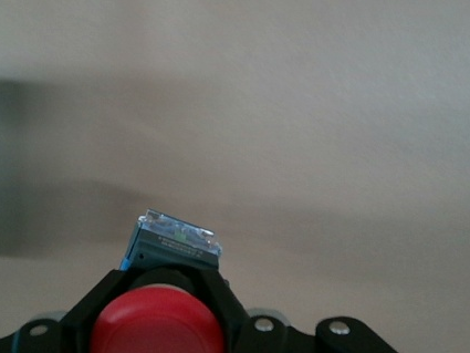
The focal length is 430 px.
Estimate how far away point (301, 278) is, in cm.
26.9
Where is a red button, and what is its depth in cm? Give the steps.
Position in the image: (157, 339)
Endpoints: (92, 337), (222, 337)
Size in the image = 222 − 92 = 130 px
Real size ≈ 3.6 cm
Depth = focal length × real size ÷ size in the image = 430 × 3.6 ÷ 130 = 11.9 cm
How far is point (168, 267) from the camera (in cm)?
16.2
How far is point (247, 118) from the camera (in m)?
0.257
